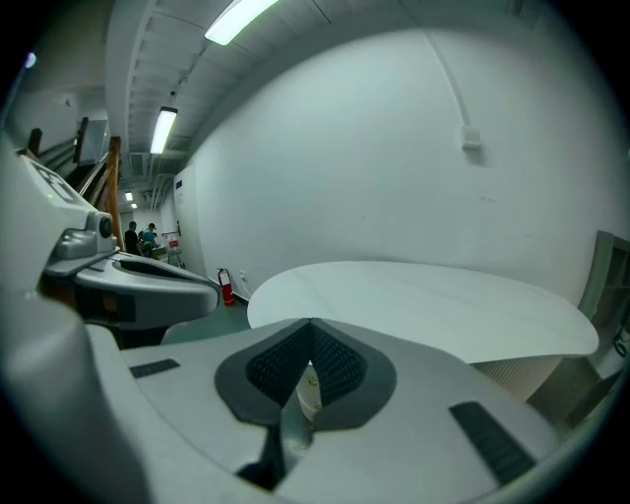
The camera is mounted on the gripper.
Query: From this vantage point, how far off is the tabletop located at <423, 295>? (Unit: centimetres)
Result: approximately 37.9 centimetres
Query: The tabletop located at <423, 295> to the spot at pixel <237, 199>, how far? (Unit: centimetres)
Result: approximately 151.0 centimetres
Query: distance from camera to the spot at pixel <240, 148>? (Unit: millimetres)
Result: approximately 1128 millimetres
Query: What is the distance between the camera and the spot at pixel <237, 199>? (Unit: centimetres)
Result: approximately 127.6 centimetres
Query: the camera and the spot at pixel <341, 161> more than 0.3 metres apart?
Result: yep
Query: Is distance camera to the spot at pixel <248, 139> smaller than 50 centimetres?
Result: nope
